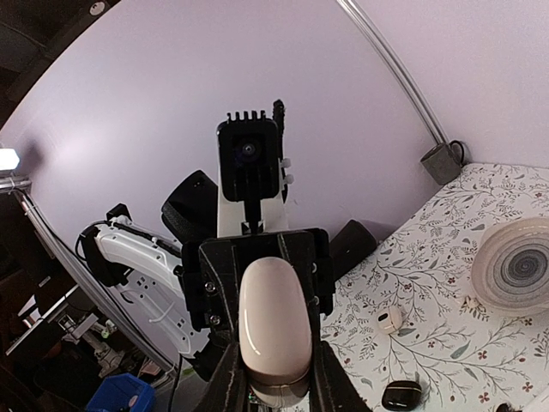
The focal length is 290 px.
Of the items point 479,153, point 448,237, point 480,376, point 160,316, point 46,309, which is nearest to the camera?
point 480,376

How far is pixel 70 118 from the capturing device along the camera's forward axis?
0.62 metres

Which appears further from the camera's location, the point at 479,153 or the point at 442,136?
the point at 442,136

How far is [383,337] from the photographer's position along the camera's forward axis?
0.43 metres

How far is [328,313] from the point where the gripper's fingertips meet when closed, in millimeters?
117

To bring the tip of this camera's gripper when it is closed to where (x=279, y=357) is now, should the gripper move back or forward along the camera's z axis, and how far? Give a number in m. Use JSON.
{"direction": "back", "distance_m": 0.022}

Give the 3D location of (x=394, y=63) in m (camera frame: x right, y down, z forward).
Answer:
(0.318, -0.378, 0.679)

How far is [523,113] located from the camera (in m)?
0.41

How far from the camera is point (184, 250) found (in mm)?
183

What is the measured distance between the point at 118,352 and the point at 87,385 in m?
0.58

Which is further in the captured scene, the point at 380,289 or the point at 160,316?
the point at 380,289

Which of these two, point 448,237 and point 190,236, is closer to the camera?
point 190,236

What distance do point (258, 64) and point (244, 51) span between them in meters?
0.05

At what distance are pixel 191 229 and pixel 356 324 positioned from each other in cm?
39.8

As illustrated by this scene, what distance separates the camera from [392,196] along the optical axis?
0.75m

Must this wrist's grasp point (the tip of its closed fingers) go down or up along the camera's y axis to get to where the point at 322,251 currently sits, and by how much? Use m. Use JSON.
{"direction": "up", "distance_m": 0.019}

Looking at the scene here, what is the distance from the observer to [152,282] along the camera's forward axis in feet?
1.54

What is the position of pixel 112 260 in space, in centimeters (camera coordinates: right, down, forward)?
(-23.7, 8.2, 37.7)

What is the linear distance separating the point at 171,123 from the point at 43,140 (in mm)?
391

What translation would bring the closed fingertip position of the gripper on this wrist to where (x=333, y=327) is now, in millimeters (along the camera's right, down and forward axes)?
(115, 196, 453)

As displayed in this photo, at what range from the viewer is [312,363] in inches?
3.00

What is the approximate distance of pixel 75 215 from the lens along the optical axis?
0.66 meters

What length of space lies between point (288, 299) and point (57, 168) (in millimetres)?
821

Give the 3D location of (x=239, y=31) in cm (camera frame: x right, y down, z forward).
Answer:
(-9.0, -43.3, 64.4)

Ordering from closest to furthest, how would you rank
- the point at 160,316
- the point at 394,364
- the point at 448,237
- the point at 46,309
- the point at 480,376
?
the point at 480,376
the point at 394,364
the point at 160,316
the point at 448,237
the point at 46,309

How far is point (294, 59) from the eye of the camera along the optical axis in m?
0.67

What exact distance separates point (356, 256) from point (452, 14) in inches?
22.91
